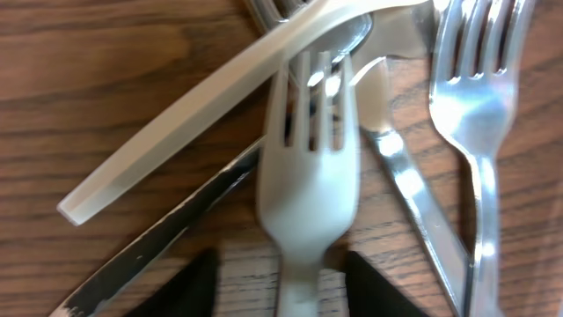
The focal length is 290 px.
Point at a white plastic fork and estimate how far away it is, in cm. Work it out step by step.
Location: (308, 177)
Opposite edges: (259, 184), (359, 184)
Size in the image = 359 - 259 = 100 px
Real size ~ 2.9 cm
Distance from the camera = focal length * real size / size in the image = 290 * 2.9 / 100 = 8.4 cm
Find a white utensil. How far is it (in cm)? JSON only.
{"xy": [202, 106], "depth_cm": 8.3}
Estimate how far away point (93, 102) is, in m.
0.08
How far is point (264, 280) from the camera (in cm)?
10.1
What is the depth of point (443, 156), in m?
0.09
